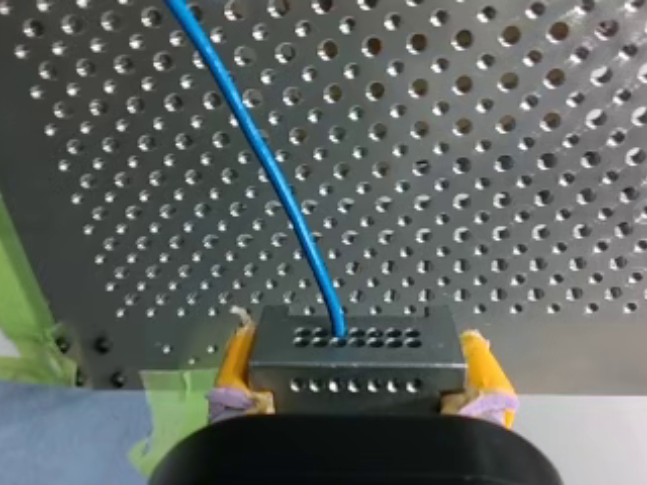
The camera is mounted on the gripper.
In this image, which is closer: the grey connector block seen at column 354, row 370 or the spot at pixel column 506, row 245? grey connector block seen at column 354, row 370
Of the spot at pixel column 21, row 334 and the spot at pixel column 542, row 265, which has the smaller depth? spot at pixel column 542, row 265
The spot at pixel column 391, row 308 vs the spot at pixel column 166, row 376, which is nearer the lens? spot at pixel column 391, row 308
